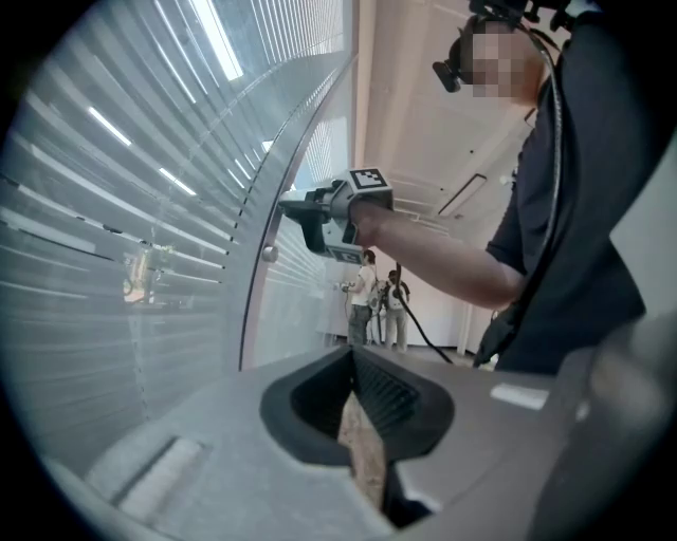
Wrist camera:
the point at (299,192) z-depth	0.8 ft
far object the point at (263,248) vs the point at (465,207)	the point at (465,207)
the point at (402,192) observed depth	10.3 ft
